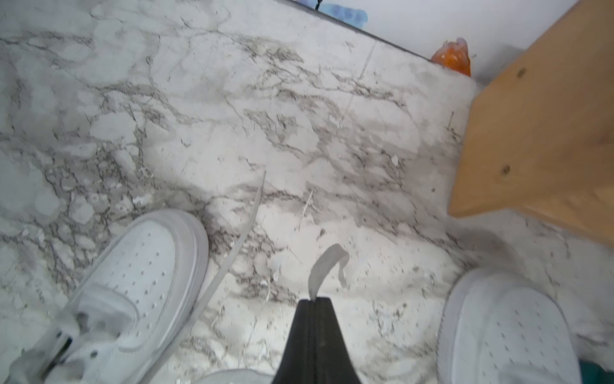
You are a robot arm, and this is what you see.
Seen from the camera, pixel (512, 348) lies at a depth of 17 cm.
Between pixel (162, 333) and pixel (359, 179), the one lying at greater depth is pixel (359, 179).
As for pixel (61, 336) and pixel (453, 38), the farther away is pixel (453, 38).
The depth of pixel (75, 175) is 25 cm.
The distance from the camera to pixel (410, 151) is 26 cm.
